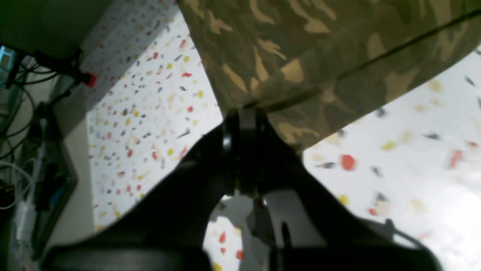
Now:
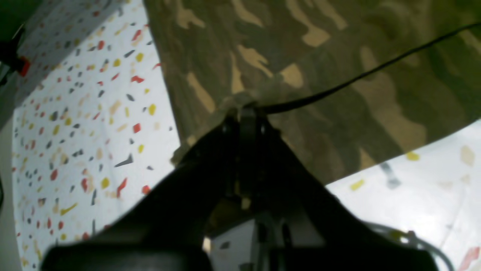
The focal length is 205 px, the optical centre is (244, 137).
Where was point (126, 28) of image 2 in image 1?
[173, 40]
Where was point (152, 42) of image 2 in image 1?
[194, 46]
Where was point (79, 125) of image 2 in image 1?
[145, 115]
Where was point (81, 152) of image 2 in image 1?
[149, 133]
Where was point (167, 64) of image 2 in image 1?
[206, 60]
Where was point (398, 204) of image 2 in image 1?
[376, 125]
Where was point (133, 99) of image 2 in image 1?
[185, 89]
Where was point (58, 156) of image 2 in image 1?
[131, 140]
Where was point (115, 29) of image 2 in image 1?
[165, 42]
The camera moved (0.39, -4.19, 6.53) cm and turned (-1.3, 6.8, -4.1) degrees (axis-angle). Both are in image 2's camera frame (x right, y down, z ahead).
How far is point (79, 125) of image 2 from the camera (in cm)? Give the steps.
Same point in image 1: (145, 115)
Lens distortion: small
Without the rotation = (145, 115) rotated by (1.3, -6.8, 4.1) degrees = (115, 100)
Disparity in x = 115 − 79 = 36 px
Pixels from centre = 115 − 244 = -129 px
Depth = (focal length × move right − pixels from centre × move ahead) ÷ disparity = (205 × 0.39 − (-129) × 6.53) ÷ 36 = (79.95 − (-842.37)) ÷ 36 = 922.32 ÷ 36 = 25.6 cm
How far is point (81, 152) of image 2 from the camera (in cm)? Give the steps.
Same point in image 1: (149, 133)
Lens distortion: small
Without the rotation = (149, 133) rotated by (1.3, -6.8, 4.1) degrees = (118, 120)
Disparity in x = 118 − 81 = 37 px
Pixels from centre = 118 − 244 = -126 px
Depth = (focal length × move right − pixels from centre × move ahead) ÷ disparity = (205 × 0.39 − (-126) × 6.53) ÷ 37 = (79.95 − (-822.78)) ÷ 37 = 902.73 ÷ 37 = 24.4 cm
